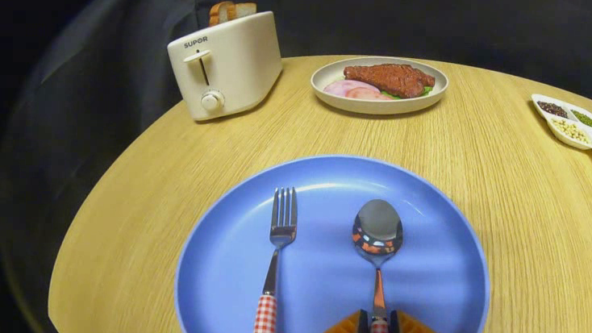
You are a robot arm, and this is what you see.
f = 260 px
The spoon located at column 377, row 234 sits 160 millimeters from the camera.
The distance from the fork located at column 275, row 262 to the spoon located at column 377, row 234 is 74 millimeters.
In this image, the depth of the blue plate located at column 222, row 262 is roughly 185 millimeters.
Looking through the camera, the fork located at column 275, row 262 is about 173 millimeters away.
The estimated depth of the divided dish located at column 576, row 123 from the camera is 222 millimeters.
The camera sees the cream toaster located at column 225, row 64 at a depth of 327 millimeters.
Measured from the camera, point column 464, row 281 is 122 millimeters away.
